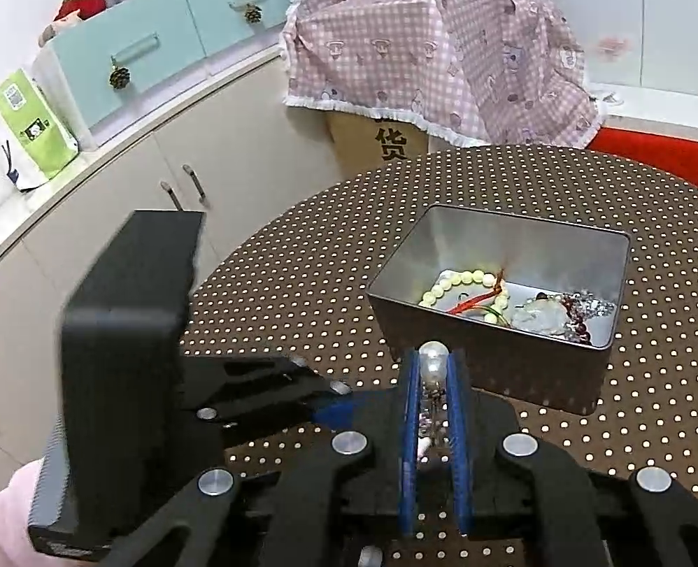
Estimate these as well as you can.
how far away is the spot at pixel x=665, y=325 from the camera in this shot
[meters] 0.238
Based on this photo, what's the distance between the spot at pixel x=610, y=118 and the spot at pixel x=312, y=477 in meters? 1.371
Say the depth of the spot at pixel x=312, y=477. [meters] 0.068
